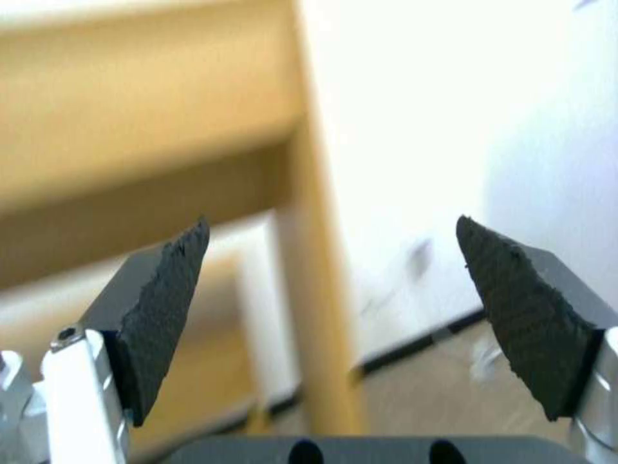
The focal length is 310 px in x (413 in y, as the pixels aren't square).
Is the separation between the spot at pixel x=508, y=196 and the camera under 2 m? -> yes
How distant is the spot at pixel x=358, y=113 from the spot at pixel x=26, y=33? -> Roughly 0.904 m.
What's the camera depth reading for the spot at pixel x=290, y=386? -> Approximately 1.079 m.
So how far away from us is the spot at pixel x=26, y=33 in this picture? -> 0.235 m, roughly.
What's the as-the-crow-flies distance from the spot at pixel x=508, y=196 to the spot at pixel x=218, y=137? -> It's about 1.315 m.
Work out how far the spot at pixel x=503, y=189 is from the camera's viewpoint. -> It's about 1.237 m away.
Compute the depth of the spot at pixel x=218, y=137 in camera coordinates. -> It's roughly 0.279 m from the lens.
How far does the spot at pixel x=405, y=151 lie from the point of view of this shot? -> About 1.102 m.
